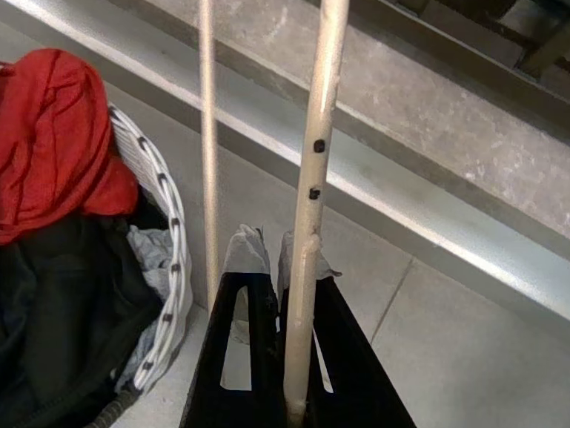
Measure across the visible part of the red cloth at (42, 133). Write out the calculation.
True span: about 12.2 cm
Edge pixels: (23, 57), (64, 215)
Span in pixels = sqrt((64 - 23)^2 + (215 - 57)^2) = 163 px
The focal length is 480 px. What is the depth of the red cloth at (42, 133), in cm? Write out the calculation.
Depth = focal length * true span / span in pixels = 480 * 12.2 / 163 = 35.9 cm
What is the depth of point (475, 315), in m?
0.71
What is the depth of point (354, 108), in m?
0.48
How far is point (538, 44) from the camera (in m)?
0.41
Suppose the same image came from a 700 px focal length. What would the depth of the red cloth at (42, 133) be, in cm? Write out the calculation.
Depth = focal length * true span / span in pixels = 700 * 12.2 / 163 = 52.4 cm
